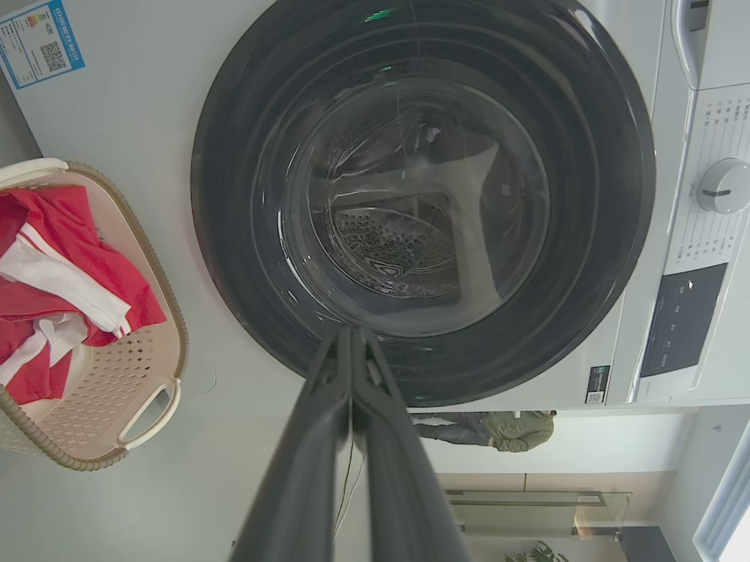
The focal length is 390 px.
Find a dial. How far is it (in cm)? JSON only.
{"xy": [732, 178], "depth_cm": 29.3}
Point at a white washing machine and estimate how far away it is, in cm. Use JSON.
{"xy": [283, 165], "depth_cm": 35.0}
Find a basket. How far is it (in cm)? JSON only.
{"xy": [72, 428], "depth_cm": 36.8}
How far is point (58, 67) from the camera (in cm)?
30.2
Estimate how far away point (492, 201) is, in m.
0.36
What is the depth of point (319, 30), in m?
0.28
